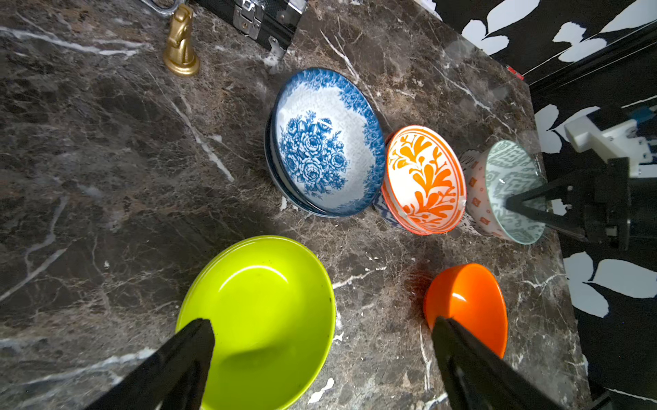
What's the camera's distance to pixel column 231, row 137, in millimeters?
Approx. 227 millimeters.
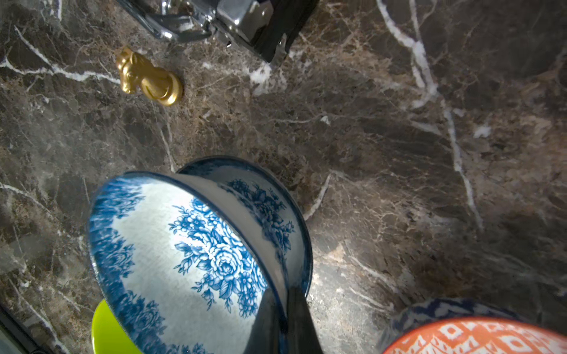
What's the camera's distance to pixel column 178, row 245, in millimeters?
Approx. 144 millimeters.
